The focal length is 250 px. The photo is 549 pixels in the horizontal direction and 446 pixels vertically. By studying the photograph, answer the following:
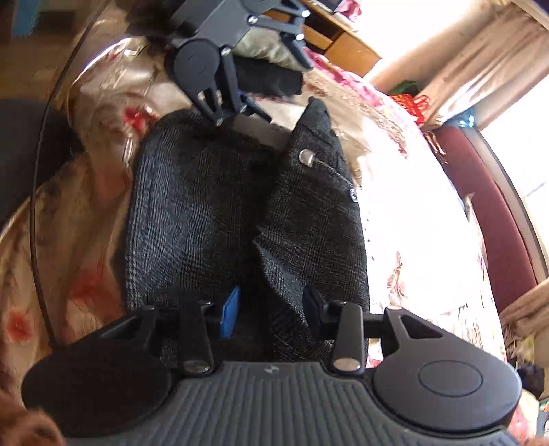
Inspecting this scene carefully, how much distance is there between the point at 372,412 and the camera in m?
0.039

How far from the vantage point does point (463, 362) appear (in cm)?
4.6

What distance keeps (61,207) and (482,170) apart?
7.792ft

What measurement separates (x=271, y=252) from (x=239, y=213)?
50 mm

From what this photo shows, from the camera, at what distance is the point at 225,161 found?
236 millimetres

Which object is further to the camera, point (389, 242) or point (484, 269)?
point (484, 269)

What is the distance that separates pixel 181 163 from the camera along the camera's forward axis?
0.209 m

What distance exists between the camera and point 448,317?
0.411 m

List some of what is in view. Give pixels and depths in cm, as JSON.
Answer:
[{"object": "floral satin bedspread", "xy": [411, 223], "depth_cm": 47.7}]

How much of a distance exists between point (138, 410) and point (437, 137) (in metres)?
2.429

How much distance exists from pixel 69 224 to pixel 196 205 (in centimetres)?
10.7

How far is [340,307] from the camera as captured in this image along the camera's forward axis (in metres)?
0.092

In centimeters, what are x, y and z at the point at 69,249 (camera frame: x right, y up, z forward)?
(-14.7, -1.5, 14.5)

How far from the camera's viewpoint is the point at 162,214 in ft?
0.564

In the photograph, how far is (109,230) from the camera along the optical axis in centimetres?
14.6

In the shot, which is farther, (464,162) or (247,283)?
(464,162)

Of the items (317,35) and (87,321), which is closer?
(87,321)

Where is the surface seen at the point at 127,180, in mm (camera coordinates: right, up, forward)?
(-106, 36, 167)
